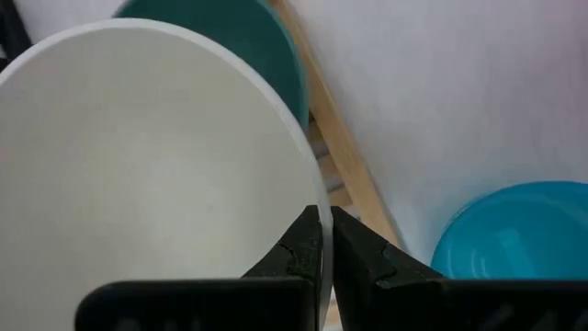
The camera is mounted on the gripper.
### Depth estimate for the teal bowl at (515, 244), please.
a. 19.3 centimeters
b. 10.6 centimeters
a.

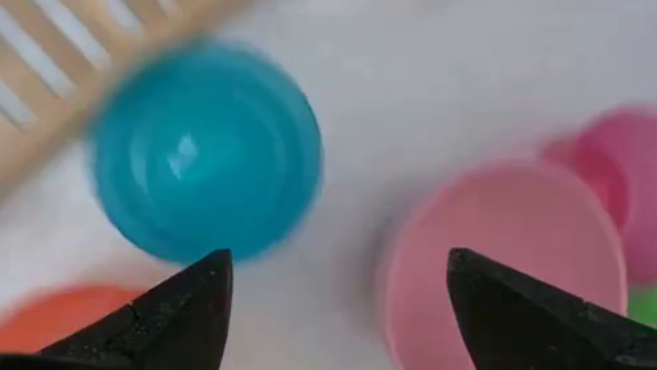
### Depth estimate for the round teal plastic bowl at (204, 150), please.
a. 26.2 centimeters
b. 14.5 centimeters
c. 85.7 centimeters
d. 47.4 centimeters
a.

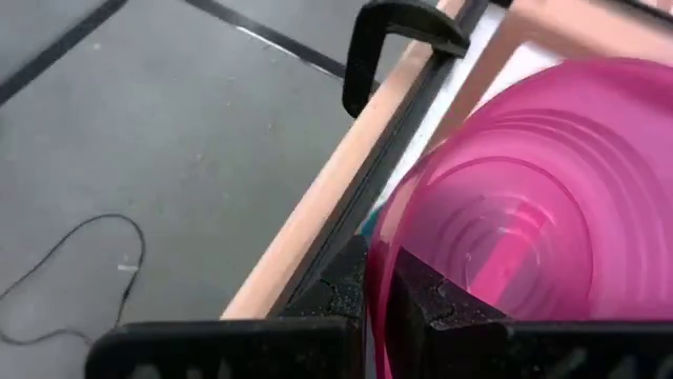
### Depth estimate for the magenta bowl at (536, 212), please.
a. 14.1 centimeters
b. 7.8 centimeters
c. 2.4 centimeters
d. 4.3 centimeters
a.

